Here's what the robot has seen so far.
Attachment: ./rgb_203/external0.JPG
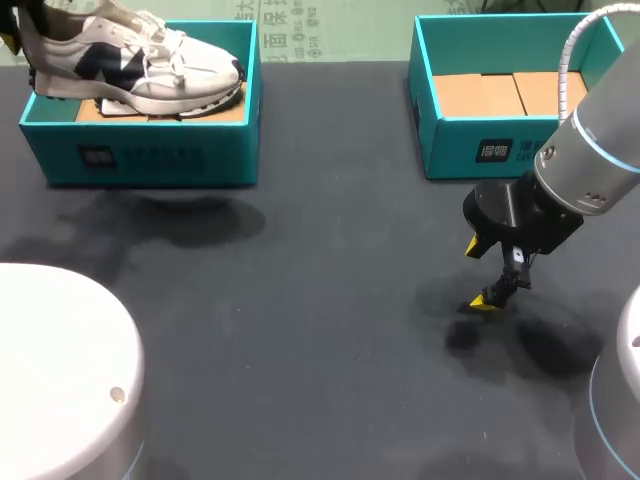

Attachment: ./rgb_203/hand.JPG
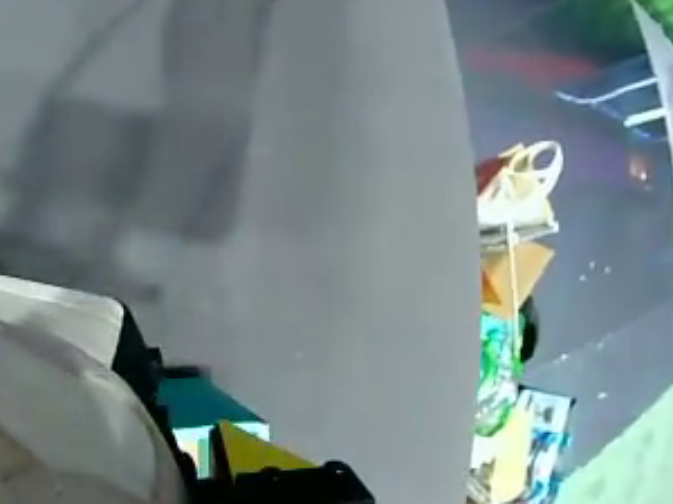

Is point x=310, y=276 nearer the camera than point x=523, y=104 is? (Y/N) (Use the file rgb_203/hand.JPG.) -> Y
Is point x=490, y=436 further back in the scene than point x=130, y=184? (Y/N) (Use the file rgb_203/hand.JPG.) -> Y
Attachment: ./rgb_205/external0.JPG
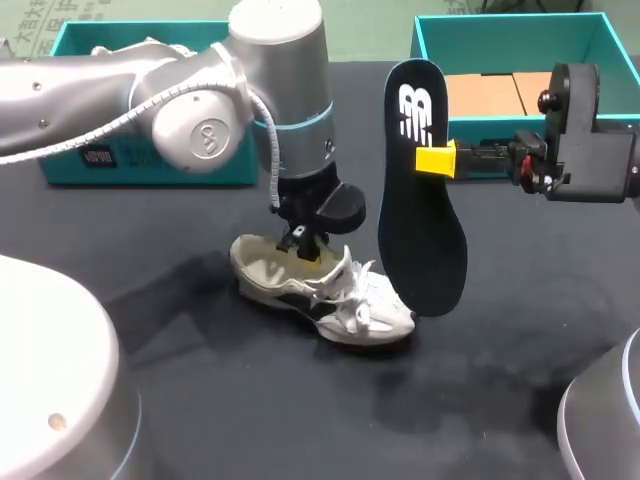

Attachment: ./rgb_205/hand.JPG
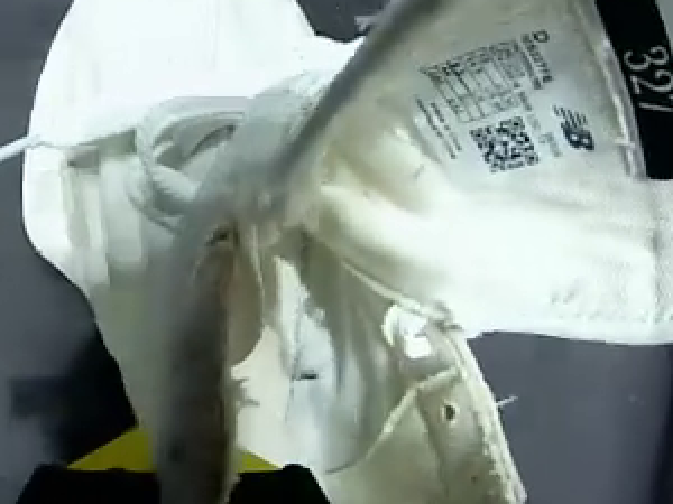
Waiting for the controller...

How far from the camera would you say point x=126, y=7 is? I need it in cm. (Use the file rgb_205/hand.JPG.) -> 18.9
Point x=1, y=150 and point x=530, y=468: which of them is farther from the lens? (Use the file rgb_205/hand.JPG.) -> point x=530, y=468
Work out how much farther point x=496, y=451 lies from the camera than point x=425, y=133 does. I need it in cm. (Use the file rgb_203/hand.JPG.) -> 86.8
